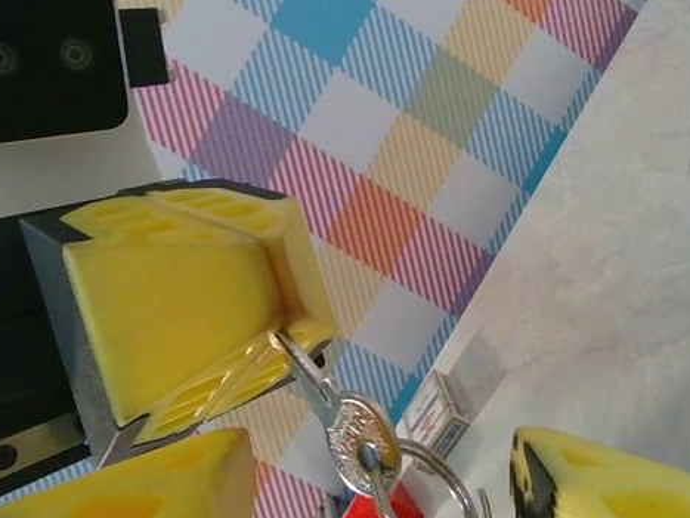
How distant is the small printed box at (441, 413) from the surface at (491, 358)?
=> 0.066 m
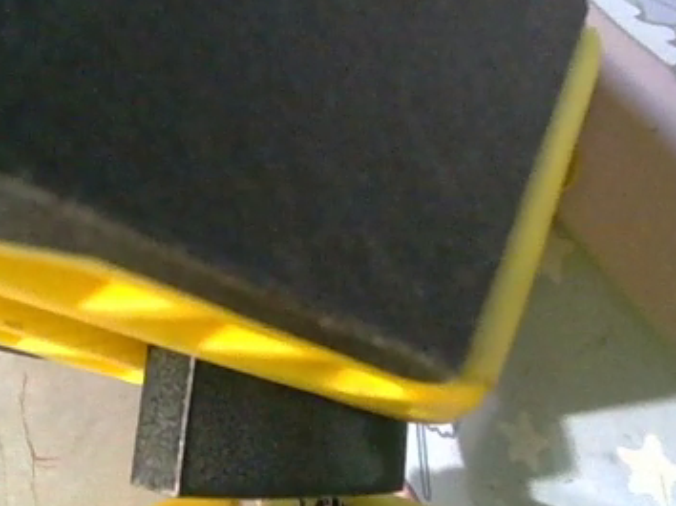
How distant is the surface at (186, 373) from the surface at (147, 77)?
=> 0.034 m
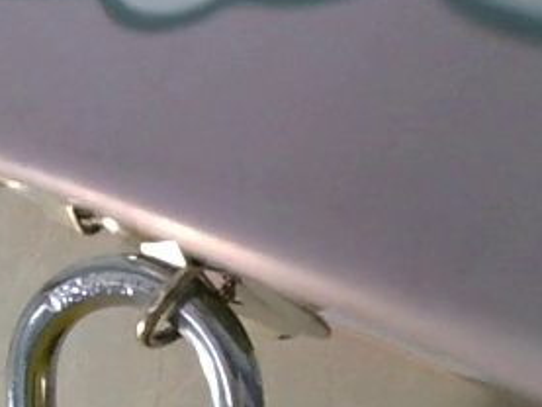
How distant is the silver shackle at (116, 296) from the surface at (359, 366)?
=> 0.039 m
